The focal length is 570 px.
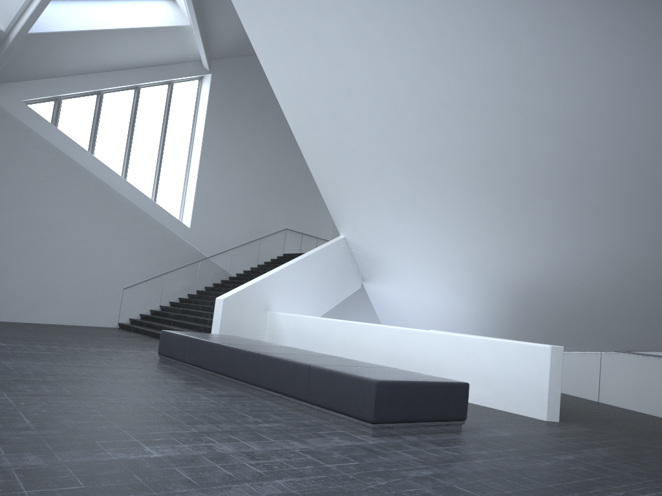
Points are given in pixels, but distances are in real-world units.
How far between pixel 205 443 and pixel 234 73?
1964 cm

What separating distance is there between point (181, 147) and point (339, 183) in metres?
8.01

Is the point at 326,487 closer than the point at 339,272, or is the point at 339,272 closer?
the point at 326,487

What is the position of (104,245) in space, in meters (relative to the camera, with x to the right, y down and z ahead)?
(-7.12, -0.09, 18.02)

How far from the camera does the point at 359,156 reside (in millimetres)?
13970

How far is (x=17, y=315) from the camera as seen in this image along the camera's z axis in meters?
15.9

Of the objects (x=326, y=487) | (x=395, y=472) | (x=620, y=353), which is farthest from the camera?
(x=620, y=353)

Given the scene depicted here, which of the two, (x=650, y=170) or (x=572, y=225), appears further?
(x=572, y=225)

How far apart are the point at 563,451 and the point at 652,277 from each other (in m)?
4.64

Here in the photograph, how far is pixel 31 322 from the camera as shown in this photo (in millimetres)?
16260

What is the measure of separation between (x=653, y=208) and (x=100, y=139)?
52.7 feet

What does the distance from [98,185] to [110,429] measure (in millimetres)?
14411

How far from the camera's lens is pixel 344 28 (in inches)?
429

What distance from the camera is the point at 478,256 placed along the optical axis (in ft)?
43.0

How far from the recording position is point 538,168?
9.68 meters

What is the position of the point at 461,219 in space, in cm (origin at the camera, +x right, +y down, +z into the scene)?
(286, -63, 1253)

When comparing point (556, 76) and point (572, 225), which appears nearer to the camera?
point (556, 76)

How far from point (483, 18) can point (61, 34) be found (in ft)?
38.3

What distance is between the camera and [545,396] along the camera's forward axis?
27.4 ft

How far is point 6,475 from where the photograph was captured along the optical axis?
347 centimetres

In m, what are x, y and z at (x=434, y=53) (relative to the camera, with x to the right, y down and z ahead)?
(1.73, -3.26, 9.60)

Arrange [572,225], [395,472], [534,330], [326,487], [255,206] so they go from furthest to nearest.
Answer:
[255,206], [534,330], [572,225], [395,472], [326,487]

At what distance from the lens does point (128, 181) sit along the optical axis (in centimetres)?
1936
